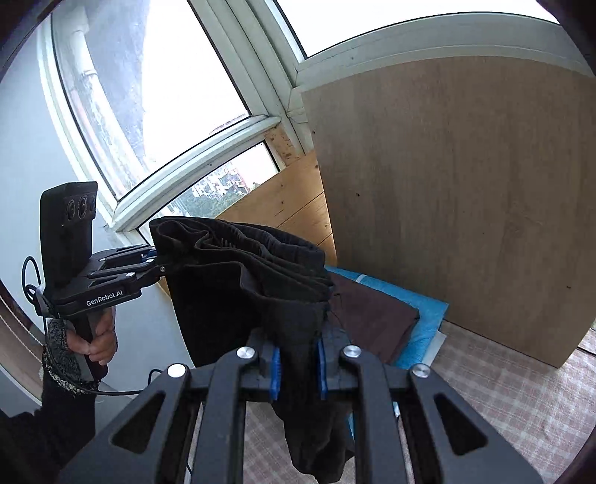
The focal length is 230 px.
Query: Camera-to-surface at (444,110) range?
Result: about 210 mm
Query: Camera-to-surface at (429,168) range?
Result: about 271 mm
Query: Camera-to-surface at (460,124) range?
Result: about 205 mm
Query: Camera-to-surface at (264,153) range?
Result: about 542 mm
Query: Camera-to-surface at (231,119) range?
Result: about 518 mm
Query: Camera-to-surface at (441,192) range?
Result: about 273 mm
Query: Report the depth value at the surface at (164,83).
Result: about 410 mm
